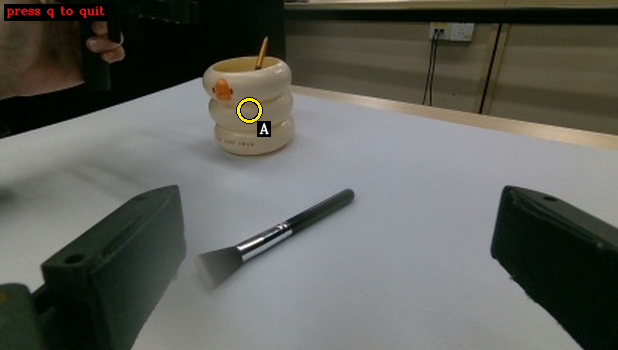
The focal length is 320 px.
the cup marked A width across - 9.6 cm
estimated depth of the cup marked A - 34.8 cm
